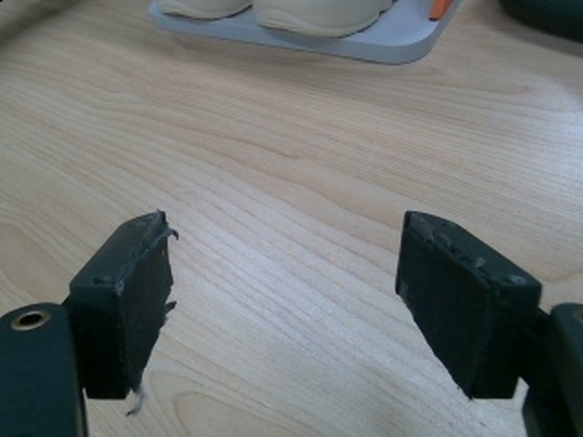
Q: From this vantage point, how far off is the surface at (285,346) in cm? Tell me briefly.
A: 15.8 centimeters or so.
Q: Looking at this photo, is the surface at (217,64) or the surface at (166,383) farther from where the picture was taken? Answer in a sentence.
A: The surface at (217,64) is deeper.
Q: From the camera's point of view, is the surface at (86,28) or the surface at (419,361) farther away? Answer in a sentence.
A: The surface at (86,28), it's more distant.
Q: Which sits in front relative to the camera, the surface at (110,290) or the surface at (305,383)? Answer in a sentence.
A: The surface at (110,290) is nearer the lens.
